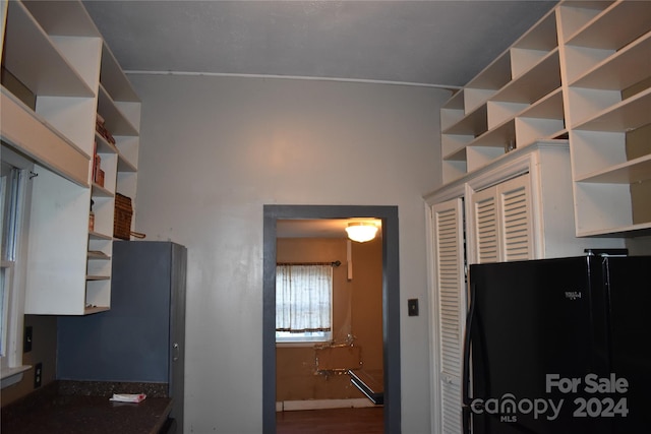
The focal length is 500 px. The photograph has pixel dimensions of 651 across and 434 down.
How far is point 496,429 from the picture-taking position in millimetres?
1872

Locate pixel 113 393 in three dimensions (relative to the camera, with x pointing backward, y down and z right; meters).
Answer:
(-2.55, 0.90, -1.08)

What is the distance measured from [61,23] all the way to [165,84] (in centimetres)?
111

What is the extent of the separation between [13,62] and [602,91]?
7.76 feet

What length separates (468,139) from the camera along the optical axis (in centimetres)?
339

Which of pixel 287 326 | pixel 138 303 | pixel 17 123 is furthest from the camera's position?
pixel 287 326

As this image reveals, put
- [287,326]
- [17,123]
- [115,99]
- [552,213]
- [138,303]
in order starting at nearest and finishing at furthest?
[17,123] → [552,213] → [138,303] → [115,99] → [287,326]

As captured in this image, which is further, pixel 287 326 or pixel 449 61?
pixel 287 326

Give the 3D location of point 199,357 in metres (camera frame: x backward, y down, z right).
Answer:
(-3.01, 0.84, -0.75)

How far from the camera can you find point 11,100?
4.82 ft

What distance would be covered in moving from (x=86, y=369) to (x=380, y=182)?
2.01 meters

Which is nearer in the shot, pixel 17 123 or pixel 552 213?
pixel 17 123

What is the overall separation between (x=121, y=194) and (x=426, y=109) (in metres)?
2.03

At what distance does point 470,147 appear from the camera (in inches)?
117

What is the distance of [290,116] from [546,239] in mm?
1820

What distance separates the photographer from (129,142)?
3107 millimetres

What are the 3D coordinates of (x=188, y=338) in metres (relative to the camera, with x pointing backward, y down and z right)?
(-3.02, 0.73, -0.82)

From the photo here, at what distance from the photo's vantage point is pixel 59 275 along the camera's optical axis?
2.10 m

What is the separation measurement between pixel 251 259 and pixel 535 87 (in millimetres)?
1866

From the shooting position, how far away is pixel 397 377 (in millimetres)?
3158

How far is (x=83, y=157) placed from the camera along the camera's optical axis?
2.11m

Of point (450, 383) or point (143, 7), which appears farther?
point (450, 383)

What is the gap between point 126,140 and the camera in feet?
10.2
